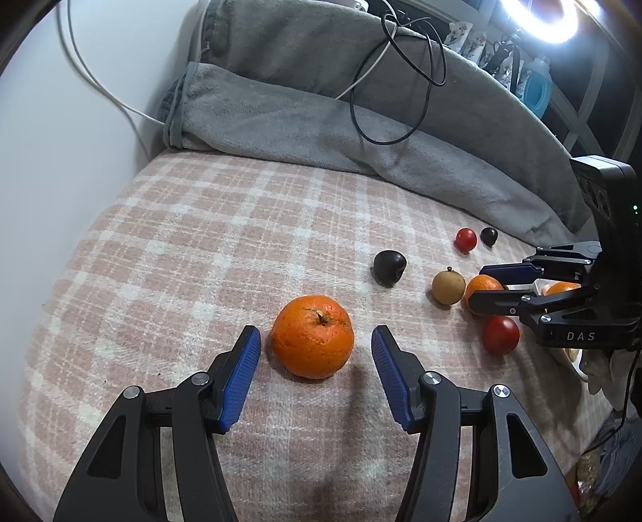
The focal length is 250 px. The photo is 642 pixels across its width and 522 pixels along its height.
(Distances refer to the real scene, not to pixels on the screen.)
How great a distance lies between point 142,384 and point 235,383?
6.0 cm

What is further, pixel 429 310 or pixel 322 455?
pixel 429 310

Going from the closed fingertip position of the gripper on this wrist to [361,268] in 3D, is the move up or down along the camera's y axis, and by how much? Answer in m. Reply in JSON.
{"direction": "up", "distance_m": 0.033}

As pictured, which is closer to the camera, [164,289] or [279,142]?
[164,289]

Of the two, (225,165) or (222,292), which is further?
(225,165)

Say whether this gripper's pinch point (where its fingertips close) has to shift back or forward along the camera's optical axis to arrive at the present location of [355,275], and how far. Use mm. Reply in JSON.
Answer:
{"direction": "forward", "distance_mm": 40}

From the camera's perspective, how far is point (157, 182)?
0.593ft

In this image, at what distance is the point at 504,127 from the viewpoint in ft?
0.78

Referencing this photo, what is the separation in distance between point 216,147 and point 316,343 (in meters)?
0.23

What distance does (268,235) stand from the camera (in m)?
0.17

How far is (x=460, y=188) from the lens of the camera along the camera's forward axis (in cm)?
26.9

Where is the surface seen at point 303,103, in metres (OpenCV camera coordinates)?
(-0.014, -0.185, 0.236)

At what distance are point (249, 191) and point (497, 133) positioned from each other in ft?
1.16

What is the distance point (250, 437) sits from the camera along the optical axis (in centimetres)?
8.9

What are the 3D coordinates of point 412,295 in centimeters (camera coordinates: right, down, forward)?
(7.2, 2.2, 17.2)

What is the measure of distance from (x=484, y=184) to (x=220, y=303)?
1.146 ft

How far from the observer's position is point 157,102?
0.19 meters

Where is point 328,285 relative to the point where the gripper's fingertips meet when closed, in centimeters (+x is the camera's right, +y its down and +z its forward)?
(0.8, -2.2, 2.9)

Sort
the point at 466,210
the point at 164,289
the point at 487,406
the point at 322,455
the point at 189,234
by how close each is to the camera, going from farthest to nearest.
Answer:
1. the point at 466,210
2. the point at 189,234
3. the point at 164,289
4. the point at 322,455
5. the point at 487,406

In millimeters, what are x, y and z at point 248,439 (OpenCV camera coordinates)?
(-31, 79, 89)

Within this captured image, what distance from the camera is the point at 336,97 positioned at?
0.827 ft

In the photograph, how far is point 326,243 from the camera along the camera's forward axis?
0.18 metres

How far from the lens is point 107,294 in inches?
4.29

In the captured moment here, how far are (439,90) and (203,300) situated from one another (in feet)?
1.12

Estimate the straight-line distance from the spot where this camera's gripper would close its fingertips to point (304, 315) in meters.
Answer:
0.03

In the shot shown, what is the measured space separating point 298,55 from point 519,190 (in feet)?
1.26

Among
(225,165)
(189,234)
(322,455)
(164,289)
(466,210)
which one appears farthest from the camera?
(466,210)
